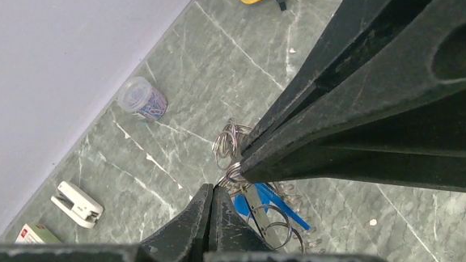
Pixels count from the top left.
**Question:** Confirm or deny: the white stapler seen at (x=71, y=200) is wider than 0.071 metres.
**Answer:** No

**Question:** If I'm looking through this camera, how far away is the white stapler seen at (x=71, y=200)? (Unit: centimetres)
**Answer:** About 50.9 centimetres

